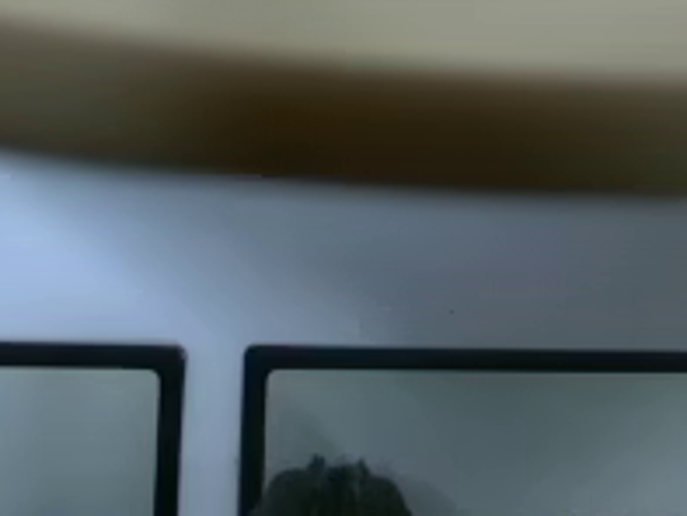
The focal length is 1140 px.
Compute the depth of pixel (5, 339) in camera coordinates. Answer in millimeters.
99
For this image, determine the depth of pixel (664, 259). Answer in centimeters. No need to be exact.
11
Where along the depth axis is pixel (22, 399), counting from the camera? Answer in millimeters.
99
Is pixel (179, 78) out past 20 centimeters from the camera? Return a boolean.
False
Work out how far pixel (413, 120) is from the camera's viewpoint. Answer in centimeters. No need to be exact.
11
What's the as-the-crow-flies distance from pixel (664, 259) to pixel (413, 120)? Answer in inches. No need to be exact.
1
